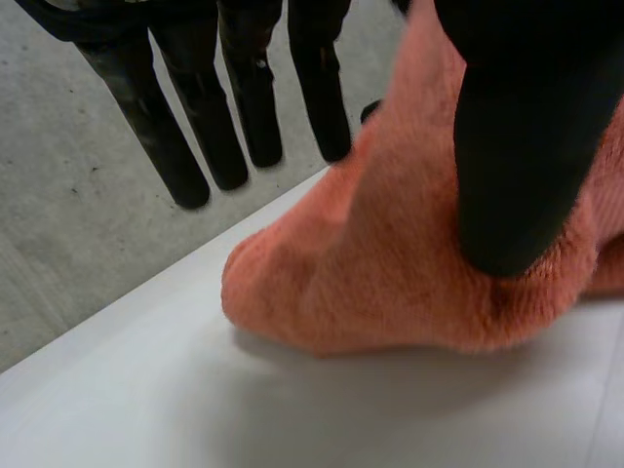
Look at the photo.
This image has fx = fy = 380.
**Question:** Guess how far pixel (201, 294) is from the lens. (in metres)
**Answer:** About 0.347 m.

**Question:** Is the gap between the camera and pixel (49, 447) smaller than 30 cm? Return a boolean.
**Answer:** true

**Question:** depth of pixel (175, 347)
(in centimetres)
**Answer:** 26.2 cm from the camera.

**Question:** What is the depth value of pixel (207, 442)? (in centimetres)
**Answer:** Roughly 15.9 cm.

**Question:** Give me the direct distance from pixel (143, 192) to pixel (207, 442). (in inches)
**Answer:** I get 18.5 in.

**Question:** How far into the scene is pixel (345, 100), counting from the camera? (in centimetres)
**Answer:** 84.6 cm or so.

